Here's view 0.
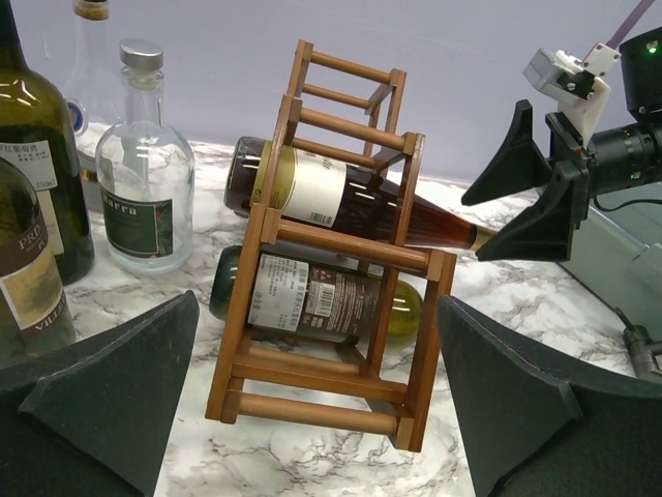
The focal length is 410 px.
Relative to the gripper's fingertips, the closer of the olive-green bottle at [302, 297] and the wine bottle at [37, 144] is the olive-green bottle.
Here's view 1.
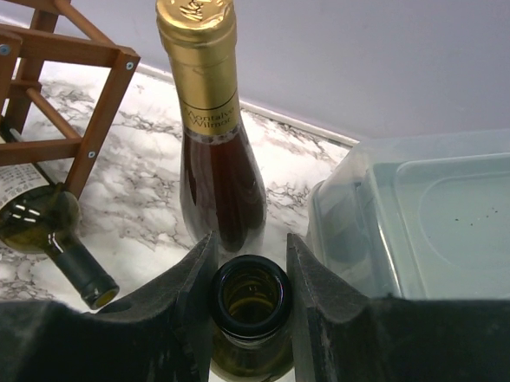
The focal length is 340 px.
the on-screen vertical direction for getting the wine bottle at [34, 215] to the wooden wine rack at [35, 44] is up
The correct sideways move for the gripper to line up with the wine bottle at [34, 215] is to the left.
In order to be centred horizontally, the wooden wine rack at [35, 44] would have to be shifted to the right.
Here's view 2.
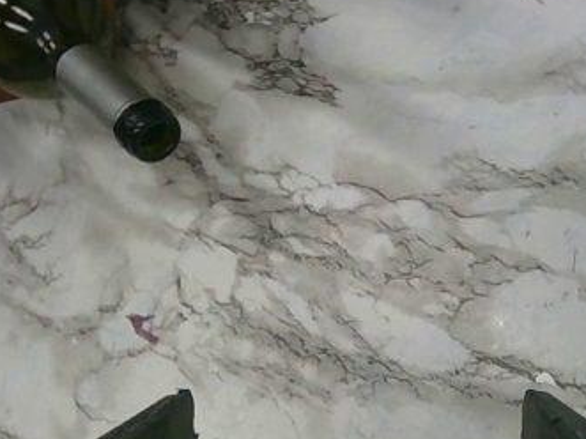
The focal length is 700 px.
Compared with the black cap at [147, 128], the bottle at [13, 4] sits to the left in the photo.
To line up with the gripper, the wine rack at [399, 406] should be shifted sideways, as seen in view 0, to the left.
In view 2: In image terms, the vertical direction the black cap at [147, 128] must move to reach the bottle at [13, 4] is up.
